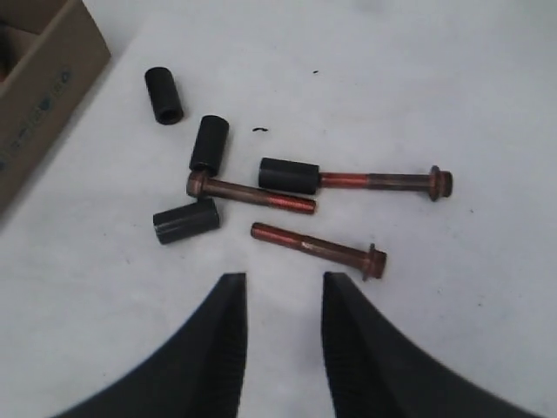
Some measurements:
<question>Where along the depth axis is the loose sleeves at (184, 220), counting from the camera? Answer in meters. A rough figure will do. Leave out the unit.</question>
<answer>0.23</answer>
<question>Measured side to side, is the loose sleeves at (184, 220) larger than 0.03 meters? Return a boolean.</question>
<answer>False</answer>
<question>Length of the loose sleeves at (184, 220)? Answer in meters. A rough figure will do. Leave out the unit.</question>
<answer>0.03</answer>
